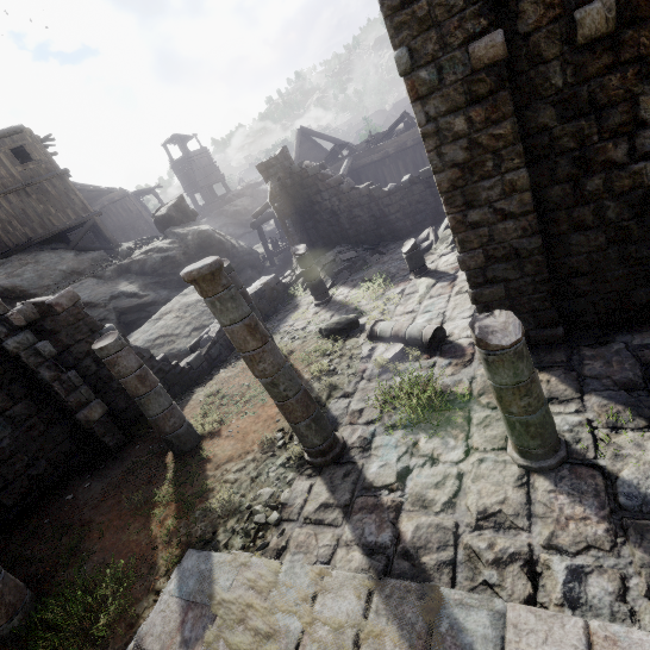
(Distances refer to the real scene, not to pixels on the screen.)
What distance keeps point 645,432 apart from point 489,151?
4283 mm

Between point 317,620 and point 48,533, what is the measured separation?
5839 millimetres

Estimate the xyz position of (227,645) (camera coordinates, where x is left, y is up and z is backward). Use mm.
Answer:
(1078, -3613, -4593)

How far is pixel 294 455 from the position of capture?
7288mm

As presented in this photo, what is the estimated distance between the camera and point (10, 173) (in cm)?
2262

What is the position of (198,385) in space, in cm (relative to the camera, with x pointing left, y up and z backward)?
(380, -178, -1191)

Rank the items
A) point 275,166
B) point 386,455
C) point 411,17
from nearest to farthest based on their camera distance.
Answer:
point 411,17 → point 386,455 → point 275,166

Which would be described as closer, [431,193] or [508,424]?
[508,424]

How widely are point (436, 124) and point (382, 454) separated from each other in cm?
523

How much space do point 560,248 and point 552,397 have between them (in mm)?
2429

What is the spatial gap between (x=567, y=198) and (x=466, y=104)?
84.5 inches

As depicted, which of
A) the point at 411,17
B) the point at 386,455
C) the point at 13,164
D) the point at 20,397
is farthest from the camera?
the point at 13,164

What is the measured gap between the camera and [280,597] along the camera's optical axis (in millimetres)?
4740

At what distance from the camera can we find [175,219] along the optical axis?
23.5m

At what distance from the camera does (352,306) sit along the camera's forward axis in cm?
1264

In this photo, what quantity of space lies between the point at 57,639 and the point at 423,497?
5.08 meters

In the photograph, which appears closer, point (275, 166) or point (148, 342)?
point (148, 342)

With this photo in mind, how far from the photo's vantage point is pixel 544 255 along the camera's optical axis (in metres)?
5.91

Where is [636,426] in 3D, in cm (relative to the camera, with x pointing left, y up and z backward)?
(-405, -131, -479)

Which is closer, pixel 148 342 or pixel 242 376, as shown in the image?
pixel 242 376

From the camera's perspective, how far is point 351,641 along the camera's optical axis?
13.1ft

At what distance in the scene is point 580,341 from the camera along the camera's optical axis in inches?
256

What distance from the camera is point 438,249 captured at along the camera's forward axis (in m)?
13.2
